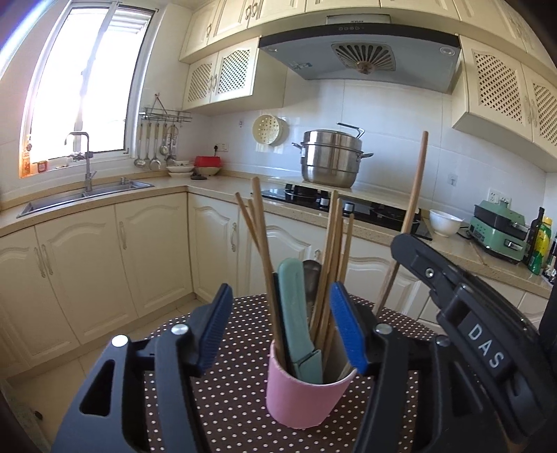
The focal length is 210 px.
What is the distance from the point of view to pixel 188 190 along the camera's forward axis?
1.121 meters

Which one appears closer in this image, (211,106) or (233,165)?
(211,106)

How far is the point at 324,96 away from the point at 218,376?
4.789 feet

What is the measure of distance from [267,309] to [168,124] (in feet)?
5.492

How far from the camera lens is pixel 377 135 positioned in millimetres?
1067

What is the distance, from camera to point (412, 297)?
0.605 meters

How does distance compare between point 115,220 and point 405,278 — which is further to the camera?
point 115,220

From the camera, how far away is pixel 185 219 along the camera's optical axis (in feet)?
3.854

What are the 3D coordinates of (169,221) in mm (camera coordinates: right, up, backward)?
(-617, 61, -1081)

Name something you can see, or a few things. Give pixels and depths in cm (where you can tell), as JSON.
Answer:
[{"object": "steel steamer pot", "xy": [331, 160], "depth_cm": 87.2}, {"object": "long wooden stick", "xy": [414, 195]}, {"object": "brown polka-dot tablecloth", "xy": [237, 401], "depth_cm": 20.2}, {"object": "metal spoon", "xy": [312, 275]}, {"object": "teal-handled utensil", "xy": [296, 314], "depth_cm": 15.8}, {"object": "sink", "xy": [87, 199]}]

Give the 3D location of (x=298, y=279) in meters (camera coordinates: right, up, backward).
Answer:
(0.014, -0.035, -0.160)

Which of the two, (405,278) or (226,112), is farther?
(226,112)

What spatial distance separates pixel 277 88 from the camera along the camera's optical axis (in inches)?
48.07

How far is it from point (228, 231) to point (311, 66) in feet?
3.453

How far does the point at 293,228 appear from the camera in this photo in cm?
81.0

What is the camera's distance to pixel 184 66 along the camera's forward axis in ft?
4.133

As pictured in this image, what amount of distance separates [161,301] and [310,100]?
1.609 meters

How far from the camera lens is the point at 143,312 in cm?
103.3
